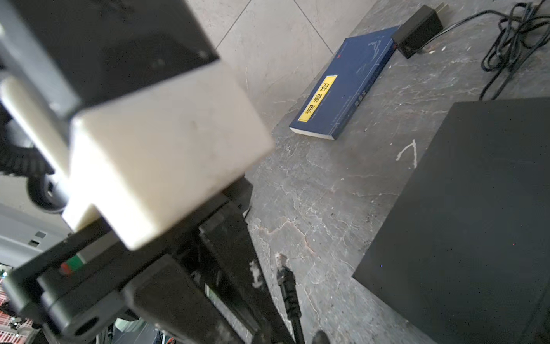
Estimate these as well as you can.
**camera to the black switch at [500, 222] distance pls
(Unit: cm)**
13.8

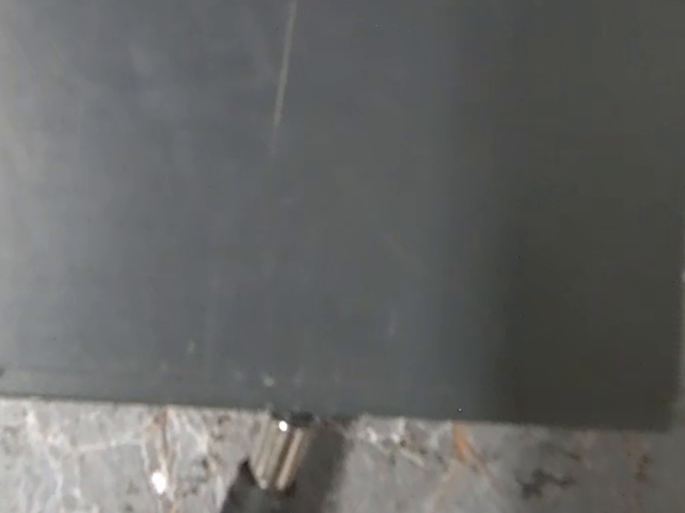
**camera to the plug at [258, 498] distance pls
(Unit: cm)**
8.8

